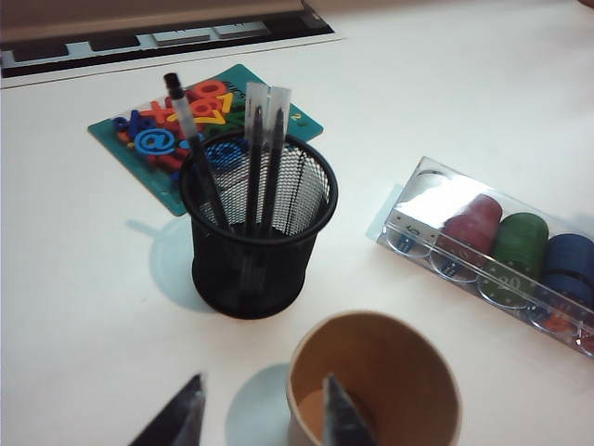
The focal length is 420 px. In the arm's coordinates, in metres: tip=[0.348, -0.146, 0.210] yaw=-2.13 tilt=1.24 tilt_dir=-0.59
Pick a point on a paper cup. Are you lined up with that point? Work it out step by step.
Paper cup: at (371, 381)
Where the gripper would land if lowered vertically: below the picture
Offset right in the picture ~ 0.060 m
Offset up in the picture ~ 0.061 m
Picture right, in the arm's axes = (cos(yaw), sin(yaw)) = (cos(-2.13), sin(-2.13)) = (-0.531, -0.848)
Picture up, in the arm's axes = (-sin(yaw), cos(yaw)) = (0.848, -0.531)
Move = offset right * picture right + offset up * picture up = 0.060 * (-0.531, -0.848) + 0.061 * (0.848, -0.531) = (0.020, -0.083) m
Goal = tip + move = (0.348, -0.146) + (0.020, -0.083) = (0.368, -0.229) m
Length of the move = sqrt(0.020**2 + (-0.083)**2) = 0.085 m
Lined up (within 0.02 m)? 0.085 >= 0.02, so no
